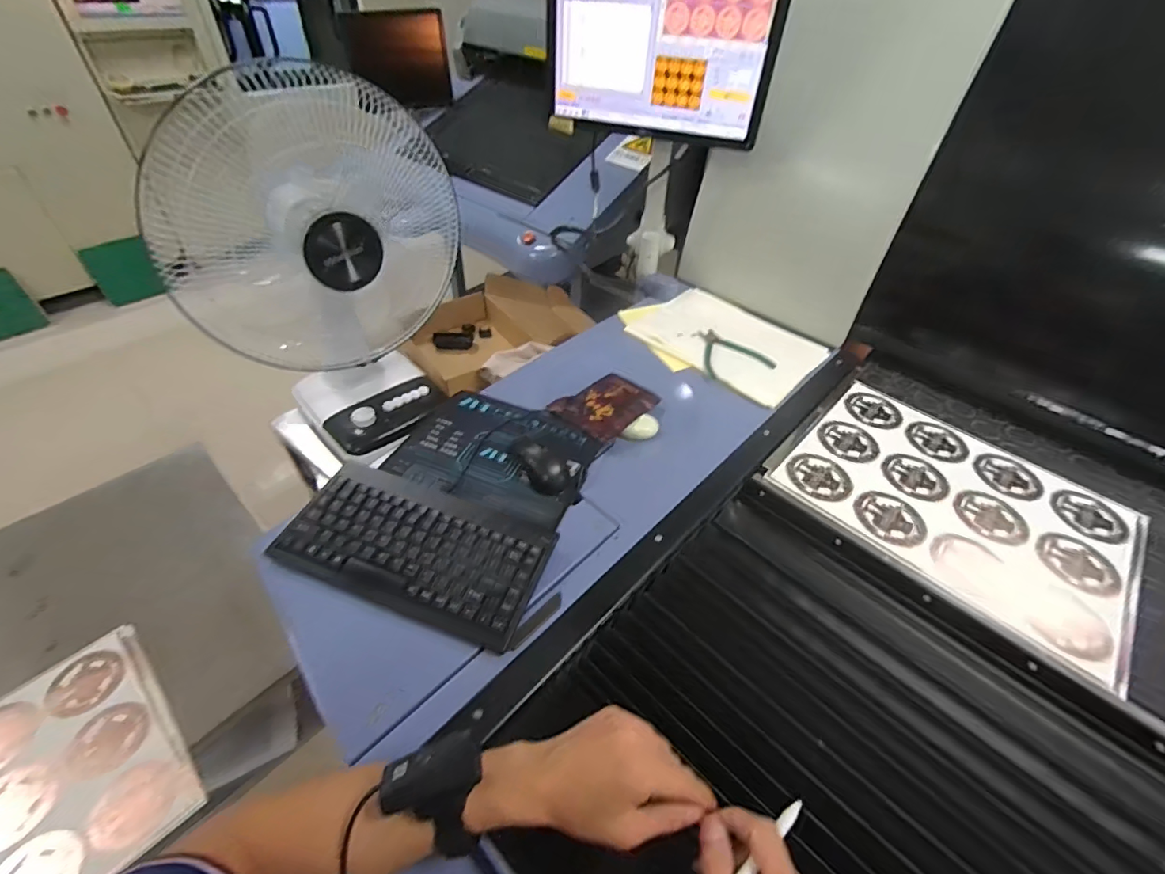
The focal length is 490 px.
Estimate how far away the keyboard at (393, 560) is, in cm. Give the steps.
Edges: (294, 517), (527, 610)
True size ≈ 29.1 cm
Size in the image = √((527 - 294)² + (610 - 517)²) = 251 px
Distance = focal length · true size / size in the image = 490 · 29.1 / 251 = 56.8 cm
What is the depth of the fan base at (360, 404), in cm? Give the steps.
Edges: (320, 436), (408, 358)
True size ≈ 25.6 cm
Size in the image = √((408 - 320)² + (436 - 358)²) = 118 px
Distance = focal length · true size / size in the image = 490 · 25.6 / 118 = 106.3 cm
